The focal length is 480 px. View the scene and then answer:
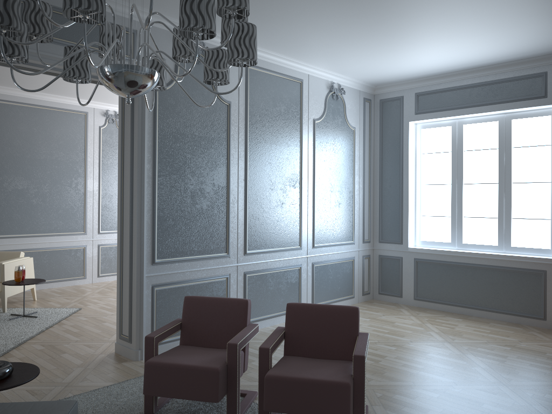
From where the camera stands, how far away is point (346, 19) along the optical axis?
12.8ft

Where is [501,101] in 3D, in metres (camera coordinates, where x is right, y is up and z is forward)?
(2.42, 1.04, 5.12)

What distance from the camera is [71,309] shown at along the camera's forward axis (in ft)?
17.8

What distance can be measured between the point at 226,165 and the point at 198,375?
221 cm

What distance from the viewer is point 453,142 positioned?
5.66 meters

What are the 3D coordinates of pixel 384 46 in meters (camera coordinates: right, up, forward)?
(1.03, 1.45, 4.54)

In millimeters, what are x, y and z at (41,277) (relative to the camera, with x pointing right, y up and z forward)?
(-3293, -1104, 6705)

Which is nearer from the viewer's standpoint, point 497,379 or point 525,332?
point 497,379

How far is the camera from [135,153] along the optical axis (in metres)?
3.78

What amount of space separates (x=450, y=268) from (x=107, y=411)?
4.05m

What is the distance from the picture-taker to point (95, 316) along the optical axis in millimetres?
5187

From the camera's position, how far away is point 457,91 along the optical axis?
17.9 ft

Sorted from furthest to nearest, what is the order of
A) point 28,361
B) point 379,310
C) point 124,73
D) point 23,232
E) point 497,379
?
point 23,232
point 379,310
point 28,361
point 497,379
point 124,73

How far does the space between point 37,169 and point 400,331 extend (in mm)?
5251

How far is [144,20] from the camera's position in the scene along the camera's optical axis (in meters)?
3.77

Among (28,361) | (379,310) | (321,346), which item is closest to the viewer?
(321,346)

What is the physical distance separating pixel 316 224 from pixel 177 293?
193 cm

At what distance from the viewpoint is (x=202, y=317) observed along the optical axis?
10.2 feet

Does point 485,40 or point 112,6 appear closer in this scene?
point 112,6

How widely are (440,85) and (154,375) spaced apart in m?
4.57

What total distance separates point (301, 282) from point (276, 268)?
42 centimetres

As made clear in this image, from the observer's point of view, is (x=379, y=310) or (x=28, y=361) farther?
(x=379, y=310)

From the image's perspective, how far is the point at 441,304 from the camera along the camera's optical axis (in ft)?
18.3
